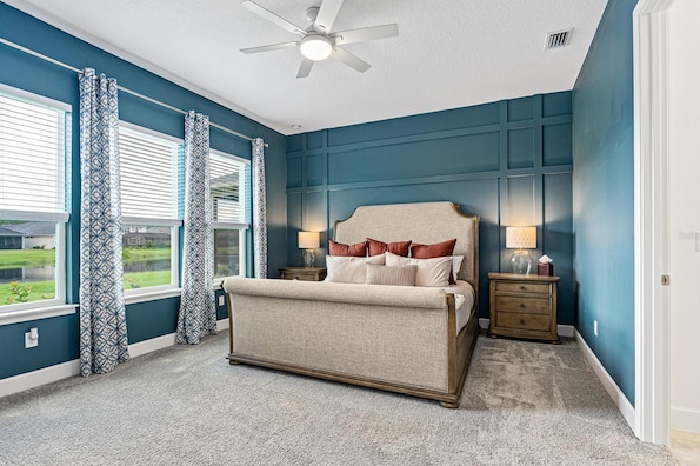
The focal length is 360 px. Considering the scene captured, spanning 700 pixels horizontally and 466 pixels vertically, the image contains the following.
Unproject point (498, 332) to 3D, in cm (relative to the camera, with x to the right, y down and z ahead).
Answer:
(165, 111, 402)

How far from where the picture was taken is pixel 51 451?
1858mm

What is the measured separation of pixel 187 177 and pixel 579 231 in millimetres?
4263

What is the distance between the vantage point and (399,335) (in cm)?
248

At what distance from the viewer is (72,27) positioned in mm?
2907

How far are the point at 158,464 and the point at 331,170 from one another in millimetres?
4452

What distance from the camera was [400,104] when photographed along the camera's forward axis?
4.66 meters

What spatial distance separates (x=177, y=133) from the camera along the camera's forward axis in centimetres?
394

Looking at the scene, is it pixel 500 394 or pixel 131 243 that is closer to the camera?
pixel 500 394

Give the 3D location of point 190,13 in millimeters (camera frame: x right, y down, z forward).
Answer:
(-1234, -1688, 2745)

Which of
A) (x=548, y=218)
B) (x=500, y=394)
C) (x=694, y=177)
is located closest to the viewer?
(x=694, y=177)

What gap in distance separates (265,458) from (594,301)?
2871mm

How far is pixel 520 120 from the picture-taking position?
447 centimetres

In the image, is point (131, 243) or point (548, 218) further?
point (548, 218)

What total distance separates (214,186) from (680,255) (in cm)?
447

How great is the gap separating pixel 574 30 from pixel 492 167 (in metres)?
1.82

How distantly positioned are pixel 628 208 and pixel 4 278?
4301 mm

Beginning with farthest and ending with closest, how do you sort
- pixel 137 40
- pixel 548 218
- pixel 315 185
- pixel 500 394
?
pixel 315 185 → pixel 548 218 → pixel 137 40 → pixel 500 394

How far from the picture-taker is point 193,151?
3.99 meters

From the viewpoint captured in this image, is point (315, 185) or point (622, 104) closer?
point (622, 104)

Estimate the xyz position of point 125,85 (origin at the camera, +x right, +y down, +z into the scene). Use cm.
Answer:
(-215, -141, 339)

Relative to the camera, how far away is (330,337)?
2.71 metres

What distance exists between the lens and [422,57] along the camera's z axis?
3440mm
